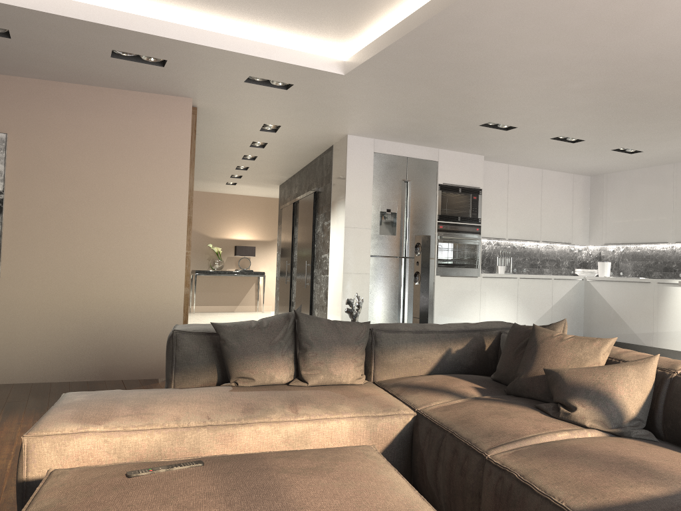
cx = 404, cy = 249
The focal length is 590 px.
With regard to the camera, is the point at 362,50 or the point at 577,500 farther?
the point at 362,50

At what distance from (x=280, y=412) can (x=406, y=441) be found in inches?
22.8

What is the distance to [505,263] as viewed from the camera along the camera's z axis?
8097mm

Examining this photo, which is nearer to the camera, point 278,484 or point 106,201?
point 278,484

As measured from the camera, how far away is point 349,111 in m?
5.54

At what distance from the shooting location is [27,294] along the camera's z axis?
4783mm

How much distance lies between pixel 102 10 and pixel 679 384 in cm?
385

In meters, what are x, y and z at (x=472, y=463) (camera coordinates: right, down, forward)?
(0.24, 0.77, 2.11)

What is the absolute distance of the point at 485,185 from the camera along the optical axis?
7.78 meters

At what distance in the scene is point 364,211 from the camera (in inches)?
260

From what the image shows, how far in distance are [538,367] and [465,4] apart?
1.99 meters

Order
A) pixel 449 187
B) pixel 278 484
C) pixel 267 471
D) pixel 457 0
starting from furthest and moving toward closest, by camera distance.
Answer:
pixel 449 187
pixel 457 0
pixel 267 471
pixel 278 484

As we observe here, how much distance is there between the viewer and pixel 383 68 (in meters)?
4.32

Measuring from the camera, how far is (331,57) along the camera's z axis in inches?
180

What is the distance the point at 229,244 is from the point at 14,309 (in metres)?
7.71

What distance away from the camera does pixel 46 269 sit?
483 cm

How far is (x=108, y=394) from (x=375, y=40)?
2767 mm

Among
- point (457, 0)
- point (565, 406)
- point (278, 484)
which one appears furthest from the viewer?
point (457, 0)

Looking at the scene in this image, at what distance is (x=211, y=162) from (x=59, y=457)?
22.8ft

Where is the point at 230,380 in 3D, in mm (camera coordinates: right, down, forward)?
(-871, 654, 2918)

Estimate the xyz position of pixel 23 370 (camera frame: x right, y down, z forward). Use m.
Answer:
(-3.11, 0.99, 4.76)

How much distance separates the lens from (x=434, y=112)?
547 cm
